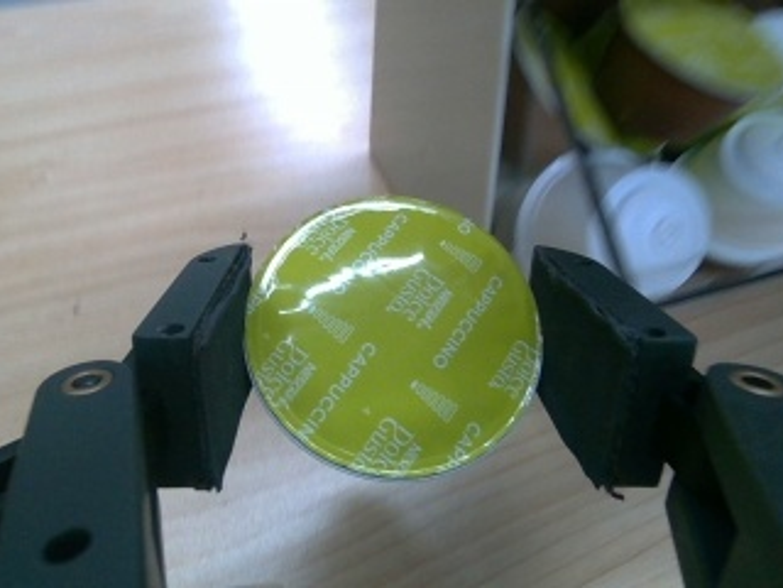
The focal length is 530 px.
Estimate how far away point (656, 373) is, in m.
0.07
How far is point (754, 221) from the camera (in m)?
0.18
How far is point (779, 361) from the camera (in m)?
0.20
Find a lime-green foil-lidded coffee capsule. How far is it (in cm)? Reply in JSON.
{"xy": [395, 331], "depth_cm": 8.2}
